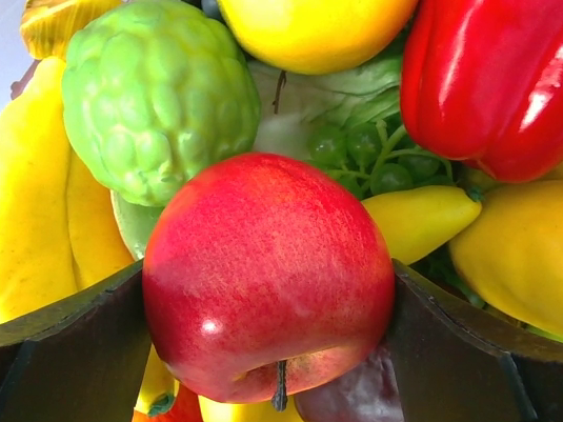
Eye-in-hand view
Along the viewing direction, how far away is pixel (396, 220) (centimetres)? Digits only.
15.7

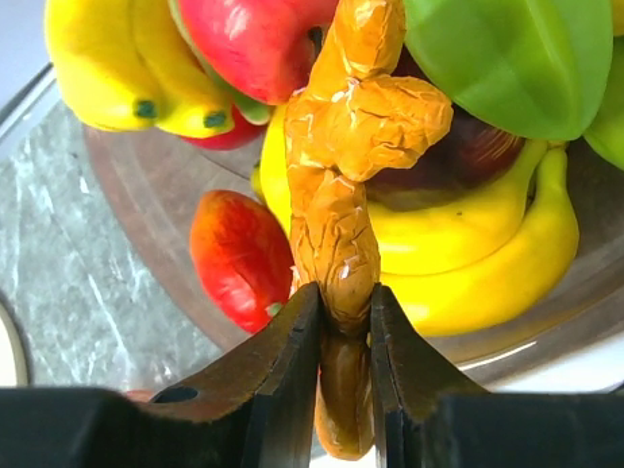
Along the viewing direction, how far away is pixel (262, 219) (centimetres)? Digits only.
27.2

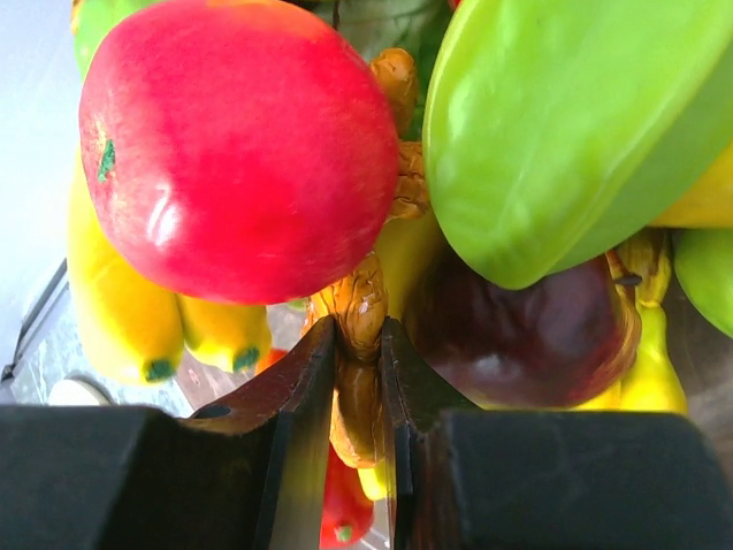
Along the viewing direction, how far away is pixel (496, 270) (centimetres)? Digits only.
10.7

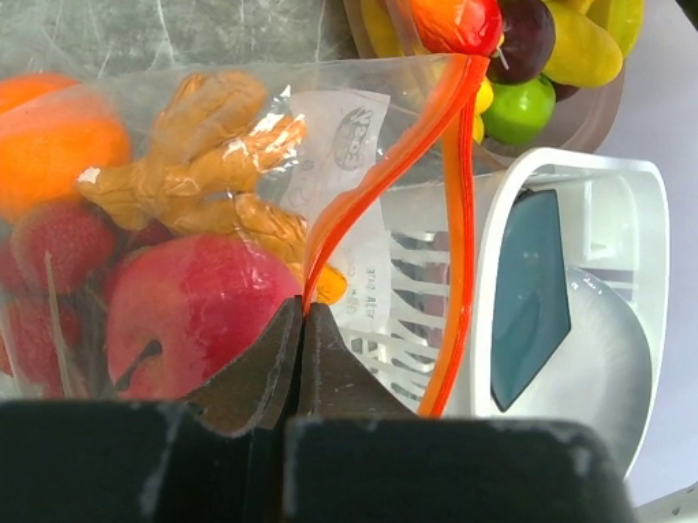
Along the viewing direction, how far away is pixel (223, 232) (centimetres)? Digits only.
22.9

